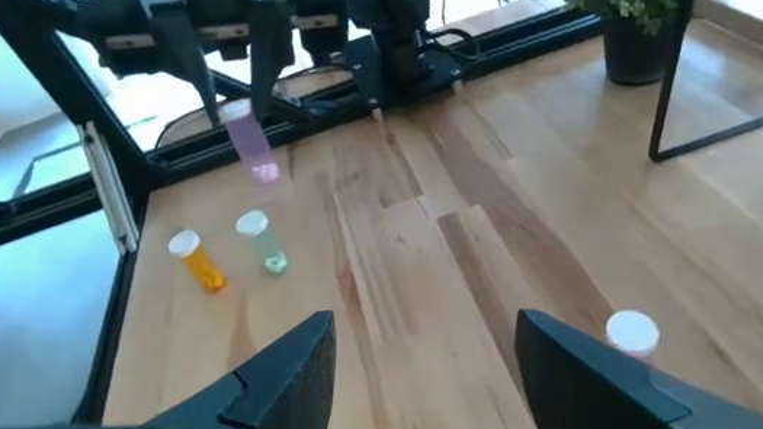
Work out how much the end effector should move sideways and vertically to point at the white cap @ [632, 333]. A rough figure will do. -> 12 cm to the right, 8 cm down
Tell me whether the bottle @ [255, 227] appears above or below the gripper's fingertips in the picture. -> above
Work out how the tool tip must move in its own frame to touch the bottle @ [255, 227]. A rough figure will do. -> 13 cm to the left, 7 cm down, 29 cm forward
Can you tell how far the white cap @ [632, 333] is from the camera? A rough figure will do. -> approx. 26 cm
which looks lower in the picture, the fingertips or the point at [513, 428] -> the point at [513, 428]
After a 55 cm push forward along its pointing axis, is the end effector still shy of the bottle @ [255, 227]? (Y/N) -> N
